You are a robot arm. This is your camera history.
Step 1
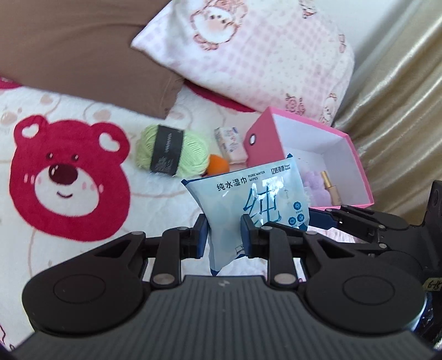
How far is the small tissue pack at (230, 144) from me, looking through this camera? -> About 41.0 centimeters from the camera.
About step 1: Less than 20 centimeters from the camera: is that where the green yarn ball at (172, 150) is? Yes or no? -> No
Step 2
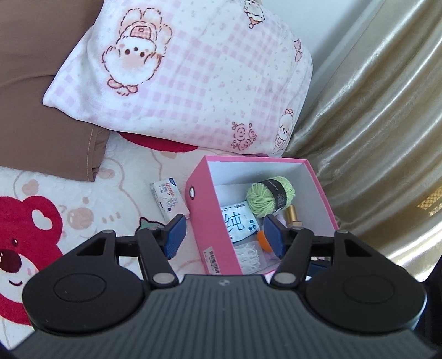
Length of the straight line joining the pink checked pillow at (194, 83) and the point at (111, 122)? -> Straight line: 17.1 centimeters.
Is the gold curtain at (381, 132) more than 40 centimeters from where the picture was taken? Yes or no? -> Yes
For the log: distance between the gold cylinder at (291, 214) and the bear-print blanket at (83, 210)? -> 44.5 centimeters or so.
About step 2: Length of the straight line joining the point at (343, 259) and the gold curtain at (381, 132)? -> approx 76.7 centimeters
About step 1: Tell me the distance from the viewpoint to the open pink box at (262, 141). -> Maybe 37.9 centimeters.
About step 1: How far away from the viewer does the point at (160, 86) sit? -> I'd say 36.9 centimeters.
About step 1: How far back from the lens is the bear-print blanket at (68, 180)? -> That's 25.5 centimeters.
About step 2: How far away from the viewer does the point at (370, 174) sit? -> Depth: 61.6 centimeters.
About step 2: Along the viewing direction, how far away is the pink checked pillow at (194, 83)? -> 36.8 centimeters from the camera.
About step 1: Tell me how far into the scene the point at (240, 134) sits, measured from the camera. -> Somewhere near 45.9 centimeters.
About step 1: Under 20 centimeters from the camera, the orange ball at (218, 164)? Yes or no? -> No
